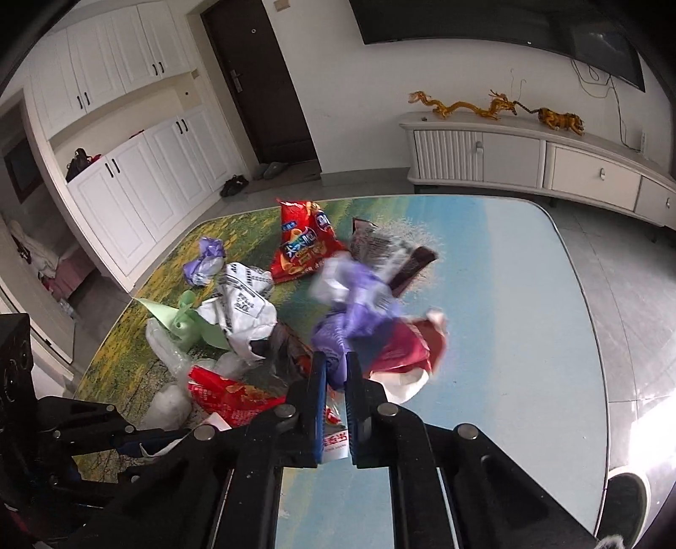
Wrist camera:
How far does the red chip bag seen at (302,247) lie from the point of view of this shot? Answer in metres. Digits only. -> 0.25
Which is closer to the camera if you compare the dark printed wrapper seen at (380,249) and the spot at pixel (142,278)? -> dark printed wrapper seen at (380,249)
What's the camera depth reading for the table seen at (507,317)? Answer in metres. Digits only. -> 0.16
Does the white low cabinet seen at (527,160) appear deeper in the image than the purple plastic bag seen at (359,312)? (yes/no) -> Yes.
What's the depth to the spot at pixel (325,178)? Answer in metres. Digits only. -> 1.57
Relative to the camera, is the spot at pixel (110,293) farther off than the small purple wrapper seen at (205,262)? (yes/no) -> Yes.
Relative to the camera, is the spot at pixel (462,371) nearer than the spot at pixel (467,119)? (yes/no) -> Yes.
From the camera, how far is the spot at pixel (402,474)? Answer in metres. Digits only. -> 0.05
